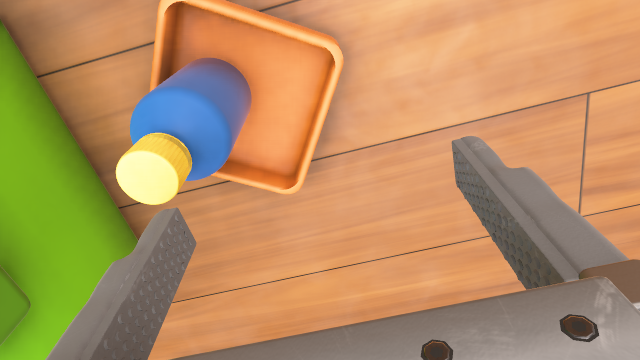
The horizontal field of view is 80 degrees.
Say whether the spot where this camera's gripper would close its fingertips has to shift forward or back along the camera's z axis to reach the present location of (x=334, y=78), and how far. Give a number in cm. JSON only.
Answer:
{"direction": "forward", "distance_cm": 10.0}

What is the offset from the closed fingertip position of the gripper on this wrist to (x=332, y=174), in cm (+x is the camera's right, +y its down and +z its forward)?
(1.3, -1.1, 17.1)

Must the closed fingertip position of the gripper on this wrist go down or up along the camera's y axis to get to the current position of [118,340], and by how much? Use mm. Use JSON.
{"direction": "down", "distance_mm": 38}

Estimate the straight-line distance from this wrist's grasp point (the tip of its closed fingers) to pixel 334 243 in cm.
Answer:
21.4

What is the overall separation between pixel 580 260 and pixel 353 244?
0.29m

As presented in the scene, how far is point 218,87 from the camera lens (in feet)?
0.73

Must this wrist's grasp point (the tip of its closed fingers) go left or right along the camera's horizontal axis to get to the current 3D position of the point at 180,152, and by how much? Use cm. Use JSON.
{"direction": "left", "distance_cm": 6.3}

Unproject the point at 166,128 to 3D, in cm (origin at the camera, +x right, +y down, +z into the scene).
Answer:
(-7.6, -2.6, 18.9)

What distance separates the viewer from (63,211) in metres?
0.27

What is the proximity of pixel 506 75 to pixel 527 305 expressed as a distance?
0.27 meters

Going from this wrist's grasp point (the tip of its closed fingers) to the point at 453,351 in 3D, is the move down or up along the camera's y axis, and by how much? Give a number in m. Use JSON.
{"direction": "down", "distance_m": 0.020}

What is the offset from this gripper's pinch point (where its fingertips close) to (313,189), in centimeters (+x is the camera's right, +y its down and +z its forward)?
(-0.4, 0.2, 17.8)

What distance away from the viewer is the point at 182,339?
0.42 meters

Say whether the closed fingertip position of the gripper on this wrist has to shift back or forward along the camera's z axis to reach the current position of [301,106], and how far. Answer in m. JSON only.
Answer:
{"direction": "forward", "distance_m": 0.135}

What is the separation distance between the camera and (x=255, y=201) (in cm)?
33.7

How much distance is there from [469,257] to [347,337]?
1.120 feet

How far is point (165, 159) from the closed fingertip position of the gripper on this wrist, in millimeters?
68

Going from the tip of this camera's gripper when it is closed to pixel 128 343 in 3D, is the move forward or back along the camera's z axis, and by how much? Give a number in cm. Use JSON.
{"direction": "back", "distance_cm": 4.6}

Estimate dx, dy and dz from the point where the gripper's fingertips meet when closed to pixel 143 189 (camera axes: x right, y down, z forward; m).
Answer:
(-0.078, -0.002, 0.018)

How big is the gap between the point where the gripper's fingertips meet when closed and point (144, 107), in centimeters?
10.8
